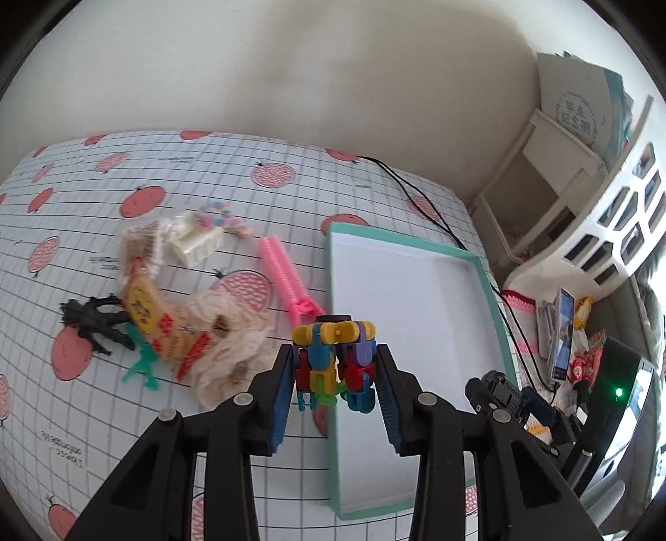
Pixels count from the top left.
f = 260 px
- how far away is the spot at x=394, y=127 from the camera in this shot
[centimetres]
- 44.2 cm.
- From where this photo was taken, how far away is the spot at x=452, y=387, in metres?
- 0.246 m.
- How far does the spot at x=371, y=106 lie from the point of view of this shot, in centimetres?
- 40.9 cm.
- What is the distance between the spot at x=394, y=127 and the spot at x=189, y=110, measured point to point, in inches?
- 17.3 in.
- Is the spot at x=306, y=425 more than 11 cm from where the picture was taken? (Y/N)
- Y.
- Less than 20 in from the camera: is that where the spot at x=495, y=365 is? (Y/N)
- Y.
